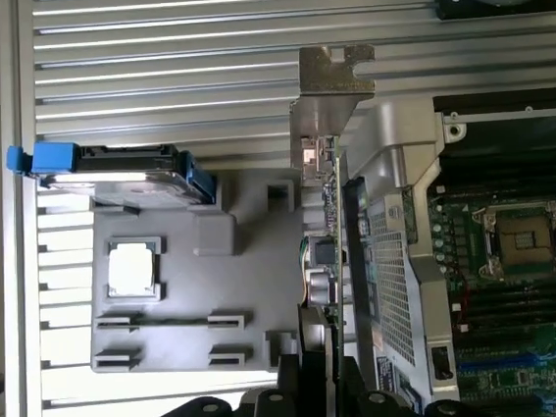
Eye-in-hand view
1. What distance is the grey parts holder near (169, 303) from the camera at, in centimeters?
about 39.7cm
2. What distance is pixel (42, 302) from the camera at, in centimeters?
about 40.7cm
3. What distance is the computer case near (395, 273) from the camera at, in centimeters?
about 28.4cm
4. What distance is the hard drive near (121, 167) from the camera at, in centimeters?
about 26.2cm
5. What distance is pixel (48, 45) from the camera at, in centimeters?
about 44.5cm
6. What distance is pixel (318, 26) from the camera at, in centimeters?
about 44.0cm
